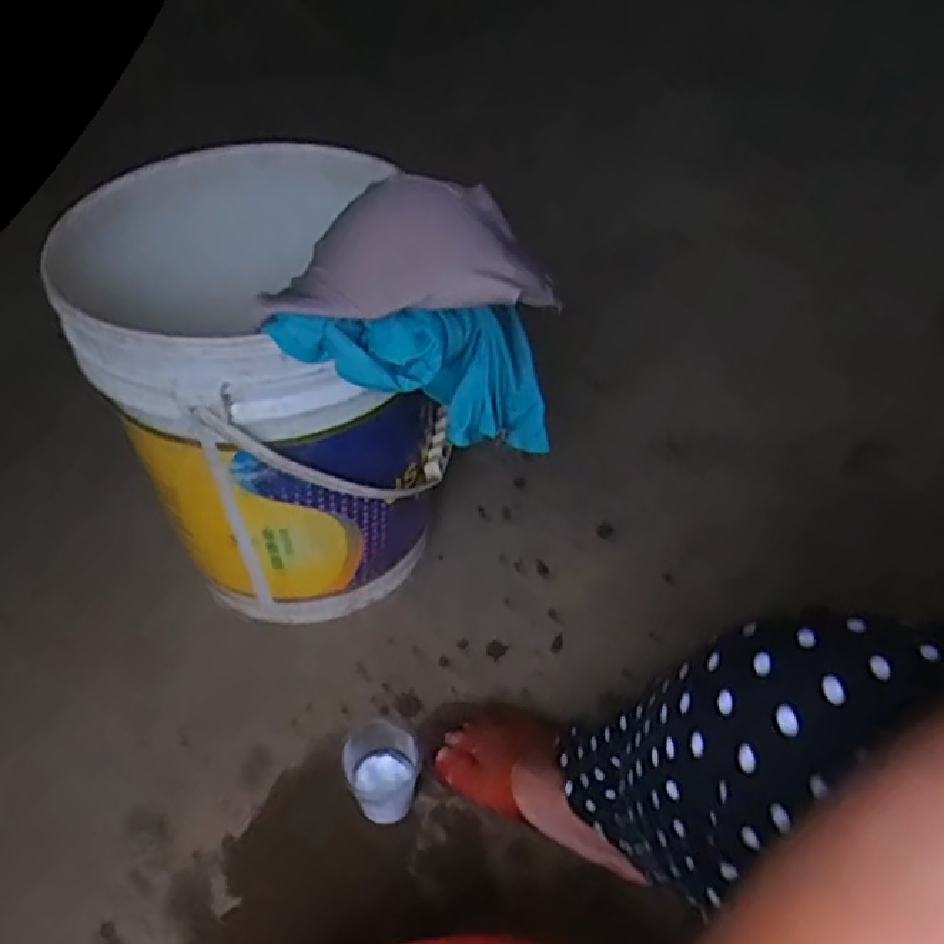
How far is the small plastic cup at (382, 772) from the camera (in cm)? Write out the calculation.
Opposite edges: (382, 718), (382, 825)
True size ≈ 8.9 cm
Apparent size = 825 − 718 = 107 px
Focal length ≈ 850 px
Distance = focal length × true size / apparent size = 850 × 8.9 / 107 = 70.7 cm
